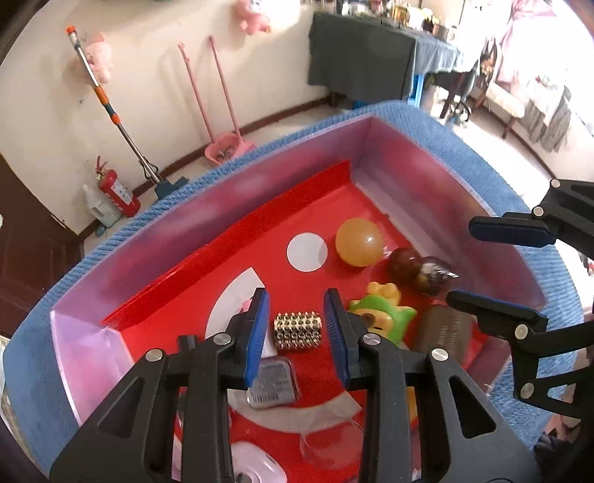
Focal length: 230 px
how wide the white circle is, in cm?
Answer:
3.2 cm
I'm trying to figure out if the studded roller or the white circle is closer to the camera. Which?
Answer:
the studded roller
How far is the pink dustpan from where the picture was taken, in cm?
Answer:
119.5 cm
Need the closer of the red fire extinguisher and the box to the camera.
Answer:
the box
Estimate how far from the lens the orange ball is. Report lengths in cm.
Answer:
16.2 cm
